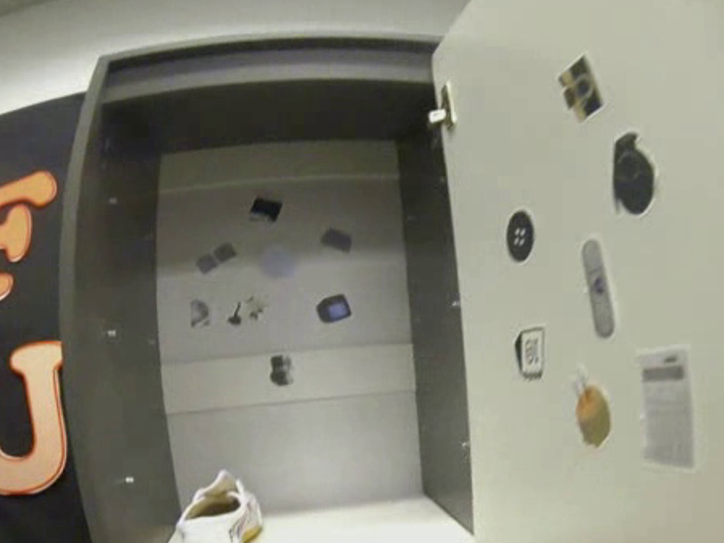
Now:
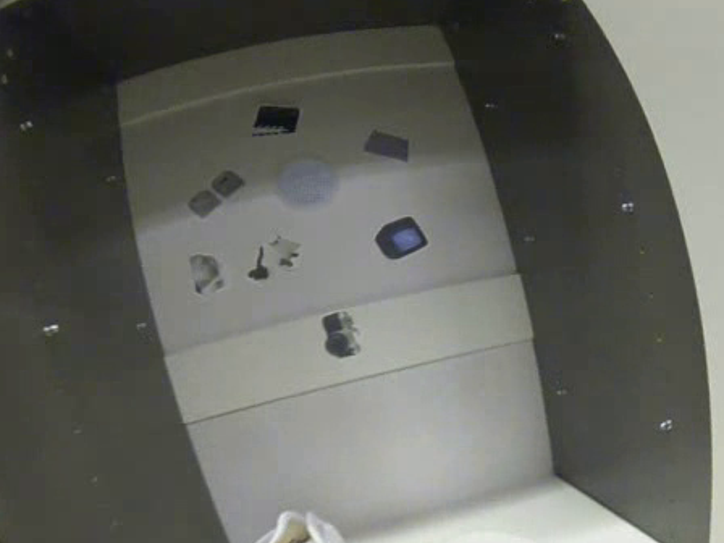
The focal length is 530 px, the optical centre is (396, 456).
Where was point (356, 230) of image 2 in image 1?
[304, 299]
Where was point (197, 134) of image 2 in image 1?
[212, 212]
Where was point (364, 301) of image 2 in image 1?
[301, 349]
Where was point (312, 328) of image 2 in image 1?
[263, 363]
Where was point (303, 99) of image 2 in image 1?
[286, 195]
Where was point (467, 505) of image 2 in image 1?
[350, 501]
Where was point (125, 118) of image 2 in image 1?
[163, 187]
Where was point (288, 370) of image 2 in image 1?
[242, 389]
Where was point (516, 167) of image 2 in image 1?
[418, 267]
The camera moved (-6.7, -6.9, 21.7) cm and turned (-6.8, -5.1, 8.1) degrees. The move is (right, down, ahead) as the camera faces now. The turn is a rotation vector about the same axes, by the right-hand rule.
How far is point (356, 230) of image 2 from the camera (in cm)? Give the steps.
Same point in image 1: (304, 299)
Lens distortion: too large to triangulate
Estimated depth ≈ 46.7 cm
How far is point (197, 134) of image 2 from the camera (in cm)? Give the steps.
Same point in image 1: (212, 212)
Lens distortion: too large to triangulate
Estimated depth ≈ 41.6 cm
